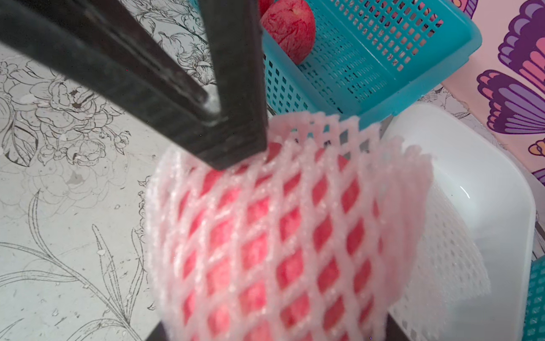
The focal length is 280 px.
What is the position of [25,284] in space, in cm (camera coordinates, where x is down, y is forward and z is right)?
(8.0, 22.2, -18.6)

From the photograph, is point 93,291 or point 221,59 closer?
point 221,59

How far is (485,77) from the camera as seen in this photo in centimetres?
41.3

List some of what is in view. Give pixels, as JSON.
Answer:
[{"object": "net", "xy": [271, 255]}]

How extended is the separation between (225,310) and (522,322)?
27.3 centimetres

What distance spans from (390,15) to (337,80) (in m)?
0.111

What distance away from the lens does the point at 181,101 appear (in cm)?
6.7

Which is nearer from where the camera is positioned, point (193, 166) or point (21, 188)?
point (193, 166)

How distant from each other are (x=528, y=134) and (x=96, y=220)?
550 millimetres

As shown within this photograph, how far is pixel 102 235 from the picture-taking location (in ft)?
0.812

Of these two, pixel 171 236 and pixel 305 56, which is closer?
pixel 171 236

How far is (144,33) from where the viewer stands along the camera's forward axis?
74 mm

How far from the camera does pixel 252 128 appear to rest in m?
0.072

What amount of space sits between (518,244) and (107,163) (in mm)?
395

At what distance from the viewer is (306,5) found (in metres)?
0.328

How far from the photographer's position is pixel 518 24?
0.357m

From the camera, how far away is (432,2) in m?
0.340

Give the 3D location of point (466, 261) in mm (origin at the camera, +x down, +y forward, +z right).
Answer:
(77, 264, 177)
